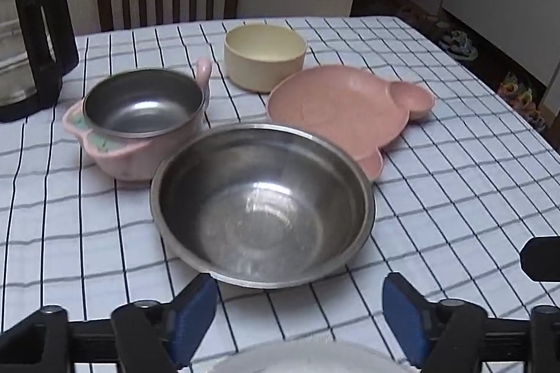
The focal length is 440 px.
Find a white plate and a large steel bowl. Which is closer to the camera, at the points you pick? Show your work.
White plate: pixel (287, 370), depth ~ 28.3 cm
Large steel bowl: pixel (261, 206), depth ~ 42.0 cm
Depths: 28.3 < 42.0
Answer: white plate
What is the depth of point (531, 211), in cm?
46.8
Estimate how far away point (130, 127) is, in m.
0.436
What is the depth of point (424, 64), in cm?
69.6
